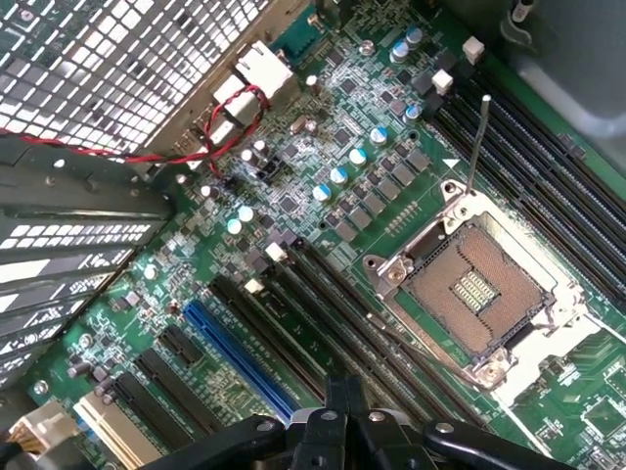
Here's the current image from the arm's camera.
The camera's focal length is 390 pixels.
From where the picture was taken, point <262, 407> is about twenty-two centimetres away.
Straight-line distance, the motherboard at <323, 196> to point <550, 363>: fifteen centimetres.
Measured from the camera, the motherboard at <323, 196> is twenty centimetres away.
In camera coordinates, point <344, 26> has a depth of twenty centimetres.
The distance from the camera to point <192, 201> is twenty-two centimetres.
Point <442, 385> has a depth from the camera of twenty centimetres.
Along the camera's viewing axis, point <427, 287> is twenty centimetres out.
